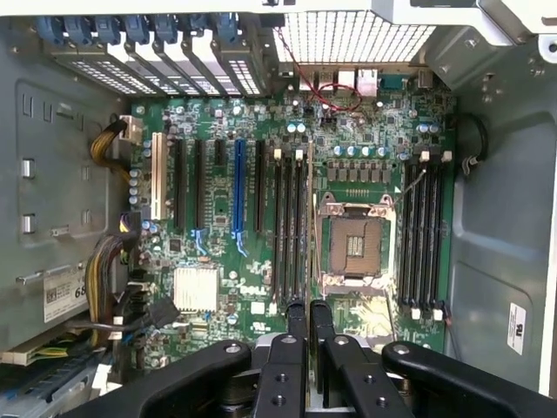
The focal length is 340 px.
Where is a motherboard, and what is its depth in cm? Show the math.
Position in the image: (277, 200)
Opposite edges: (142, 229), (451, 210)
Apparent size = sqrt((451 - 142)^2 + (229 - 210)^2) = 310 px
Real size ≈ 30.7 cm
Depth = focal length * real size / apparent size = 340 * 30.7 / 310 = 33.7 cm
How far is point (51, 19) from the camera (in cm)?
22.1
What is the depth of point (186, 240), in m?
0.353
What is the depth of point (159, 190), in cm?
33.6
